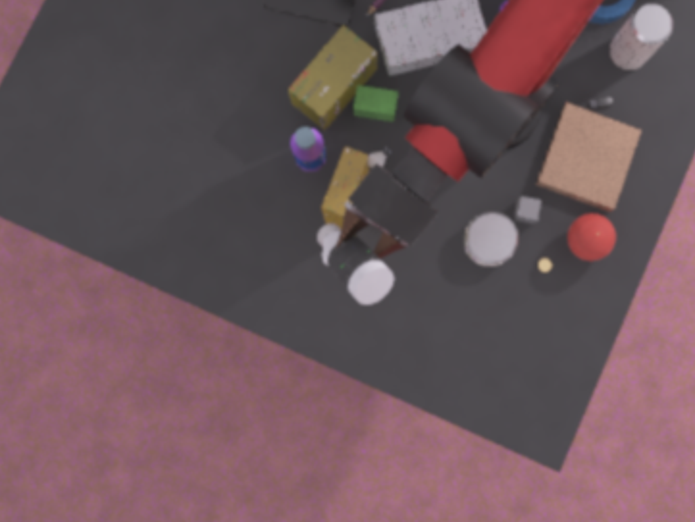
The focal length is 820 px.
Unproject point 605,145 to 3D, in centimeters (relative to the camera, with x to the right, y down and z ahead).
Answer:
(42.5, -19.0, 132.7)

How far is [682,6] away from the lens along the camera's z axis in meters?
1.38

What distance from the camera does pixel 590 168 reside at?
4.341ft

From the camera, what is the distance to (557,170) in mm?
1324

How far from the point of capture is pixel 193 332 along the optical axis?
7.057 feet

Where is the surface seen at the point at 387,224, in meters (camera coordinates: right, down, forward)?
(0.047, -0.042, 0.942)

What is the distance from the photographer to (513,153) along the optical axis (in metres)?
1.35

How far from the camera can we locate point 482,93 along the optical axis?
89.5cm

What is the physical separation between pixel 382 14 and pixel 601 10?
14.49 inches

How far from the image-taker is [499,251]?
4.262ft

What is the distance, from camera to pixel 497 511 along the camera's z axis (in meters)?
2.07

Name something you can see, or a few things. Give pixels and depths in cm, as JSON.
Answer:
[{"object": "box", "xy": [428, 31], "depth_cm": 134.1}, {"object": "bottle", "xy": [355, 266], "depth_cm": 94.2}, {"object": "can", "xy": [489, 239], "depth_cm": 130.2}]

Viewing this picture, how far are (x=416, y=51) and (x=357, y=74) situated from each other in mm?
115
